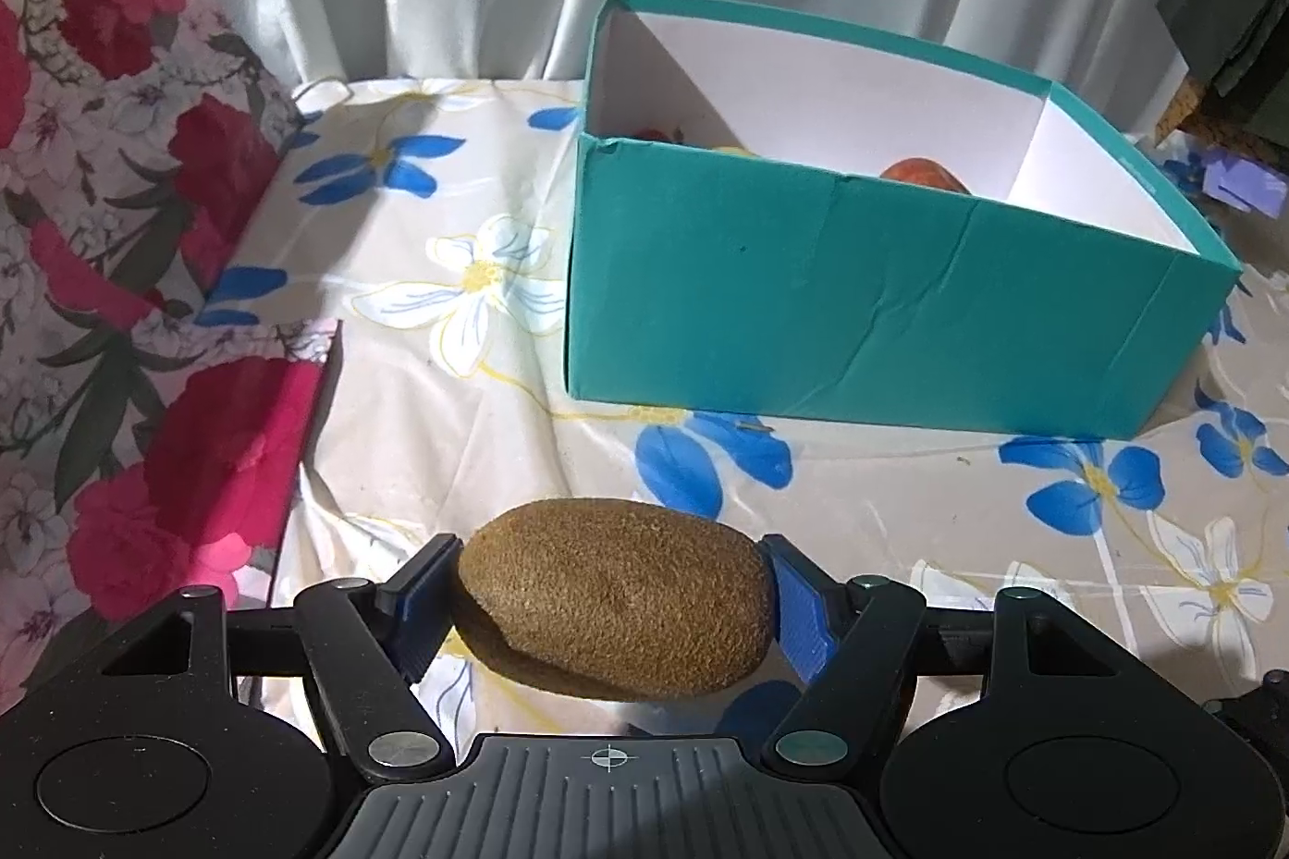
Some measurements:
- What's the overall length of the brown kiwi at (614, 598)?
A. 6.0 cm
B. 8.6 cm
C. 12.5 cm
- A
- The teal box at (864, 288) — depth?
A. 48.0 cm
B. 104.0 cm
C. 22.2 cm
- C
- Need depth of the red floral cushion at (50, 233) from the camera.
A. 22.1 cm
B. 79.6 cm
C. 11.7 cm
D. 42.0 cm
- A
